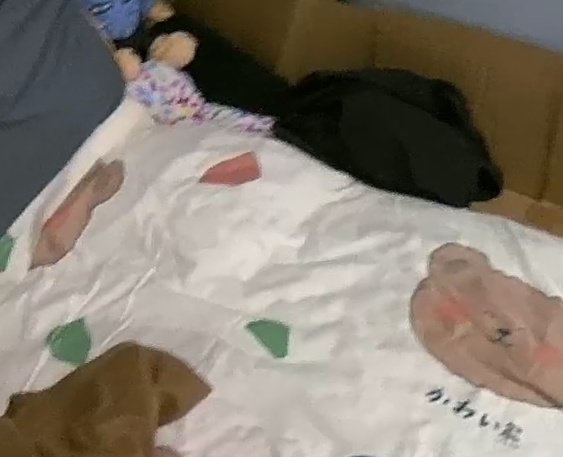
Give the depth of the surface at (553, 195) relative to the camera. 80.9 cm
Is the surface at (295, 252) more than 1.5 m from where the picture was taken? No
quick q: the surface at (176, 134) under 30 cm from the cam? No
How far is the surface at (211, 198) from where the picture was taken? 73.3 cm
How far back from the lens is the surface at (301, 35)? 91.7 cm
